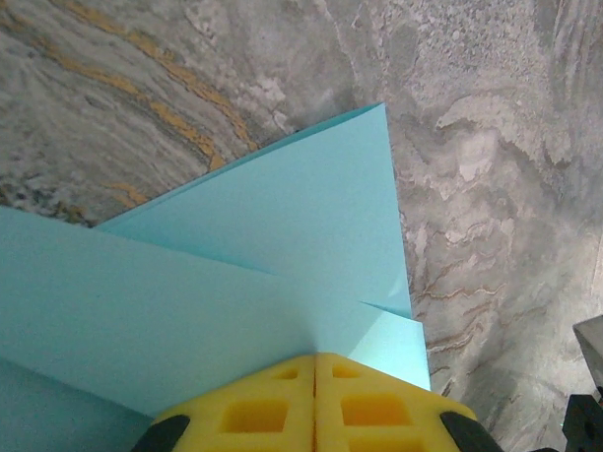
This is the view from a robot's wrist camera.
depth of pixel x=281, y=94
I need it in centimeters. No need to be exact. Maybe 7 centimeters.
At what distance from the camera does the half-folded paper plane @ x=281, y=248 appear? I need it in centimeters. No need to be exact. About 8 centimeters from the camera.
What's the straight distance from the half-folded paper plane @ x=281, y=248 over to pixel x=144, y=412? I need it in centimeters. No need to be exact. It comes to 4 centimeters.
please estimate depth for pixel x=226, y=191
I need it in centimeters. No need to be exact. 7 centimeters, roughly.
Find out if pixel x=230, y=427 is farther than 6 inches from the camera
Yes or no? no
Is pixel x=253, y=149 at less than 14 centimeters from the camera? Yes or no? yes
